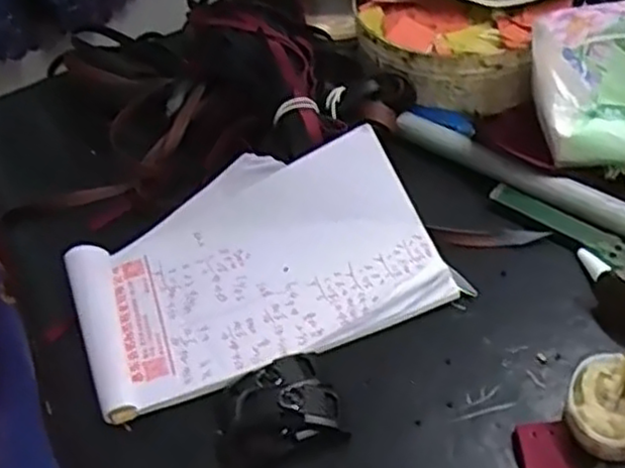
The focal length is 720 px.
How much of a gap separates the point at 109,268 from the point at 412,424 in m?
0.222

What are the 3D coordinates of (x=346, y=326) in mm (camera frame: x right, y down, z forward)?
(20, 54, 425)

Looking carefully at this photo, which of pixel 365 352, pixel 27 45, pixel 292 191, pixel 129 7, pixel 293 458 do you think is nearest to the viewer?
pixel 293 458

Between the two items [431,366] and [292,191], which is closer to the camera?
[431,366]

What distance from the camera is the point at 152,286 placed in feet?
1.535

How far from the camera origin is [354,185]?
0.466m

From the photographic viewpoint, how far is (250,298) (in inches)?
17.76

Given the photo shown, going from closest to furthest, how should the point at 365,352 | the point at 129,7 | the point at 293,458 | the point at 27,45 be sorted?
the point at 293,458, the point at 365,352, the point at 27,45, the point at 129,7

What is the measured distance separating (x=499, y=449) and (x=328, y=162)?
20.9cm

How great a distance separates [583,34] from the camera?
0.453m

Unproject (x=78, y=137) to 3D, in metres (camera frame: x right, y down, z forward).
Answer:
(-0.202, -0.083, 0.631)

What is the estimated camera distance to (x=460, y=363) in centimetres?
40.6

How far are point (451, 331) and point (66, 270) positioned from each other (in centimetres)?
25.0

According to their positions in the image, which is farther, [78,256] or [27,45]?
[27,45]

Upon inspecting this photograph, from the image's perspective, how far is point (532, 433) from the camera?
359mm

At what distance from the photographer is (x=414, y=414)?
15.26 inches

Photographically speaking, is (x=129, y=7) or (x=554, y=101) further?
(x=129, y=7)

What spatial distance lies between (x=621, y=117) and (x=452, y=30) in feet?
0.553

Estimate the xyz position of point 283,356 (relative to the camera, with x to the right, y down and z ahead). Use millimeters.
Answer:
(-17, 71, 417)

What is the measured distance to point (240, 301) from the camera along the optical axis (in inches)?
17.71

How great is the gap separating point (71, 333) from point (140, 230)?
0.351 ft

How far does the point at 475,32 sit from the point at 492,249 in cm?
19.1

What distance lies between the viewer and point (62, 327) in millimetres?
456
